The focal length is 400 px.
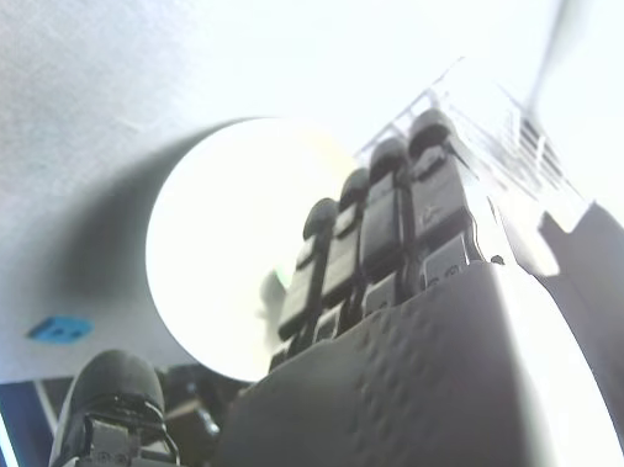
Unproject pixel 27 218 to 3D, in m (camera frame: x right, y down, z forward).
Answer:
(-0.165, -0.008, 0.240)

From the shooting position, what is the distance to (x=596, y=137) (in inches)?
19.15

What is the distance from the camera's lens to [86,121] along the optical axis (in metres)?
0.215

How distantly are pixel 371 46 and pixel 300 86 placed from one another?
58 millimetres

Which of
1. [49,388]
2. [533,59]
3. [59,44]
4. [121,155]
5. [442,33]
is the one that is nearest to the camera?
[59,44]

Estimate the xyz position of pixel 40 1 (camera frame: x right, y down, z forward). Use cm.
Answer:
(-10.4, -8.9, 16.4)

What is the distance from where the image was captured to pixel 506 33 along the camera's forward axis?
38.0 centimetres

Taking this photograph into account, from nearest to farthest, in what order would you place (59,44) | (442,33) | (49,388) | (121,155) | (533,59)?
(59,44)
(121,155)
(442,33)
(533,59)
(49,388)

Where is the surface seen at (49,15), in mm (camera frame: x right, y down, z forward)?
(-104, -86, 170)

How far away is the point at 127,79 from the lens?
210mm

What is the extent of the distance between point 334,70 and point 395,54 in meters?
0.055

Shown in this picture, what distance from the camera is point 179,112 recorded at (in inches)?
9.58

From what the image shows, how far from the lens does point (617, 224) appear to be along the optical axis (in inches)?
23.61

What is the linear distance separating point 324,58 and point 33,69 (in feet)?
0.539

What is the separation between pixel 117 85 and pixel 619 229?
2.225 feet

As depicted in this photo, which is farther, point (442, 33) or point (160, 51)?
point (442, 33)

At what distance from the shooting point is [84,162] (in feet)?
0.764

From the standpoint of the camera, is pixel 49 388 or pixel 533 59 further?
pixel 49 388

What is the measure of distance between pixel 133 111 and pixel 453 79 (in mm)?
287

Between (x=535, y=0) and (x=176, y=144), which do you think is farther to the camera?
(x=535, y=0)

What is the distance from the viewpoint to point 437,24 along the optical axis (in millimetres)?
314

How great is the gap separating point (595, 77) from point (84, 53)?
46.4 cm

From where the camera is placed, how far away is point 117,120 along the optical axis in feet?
0.737
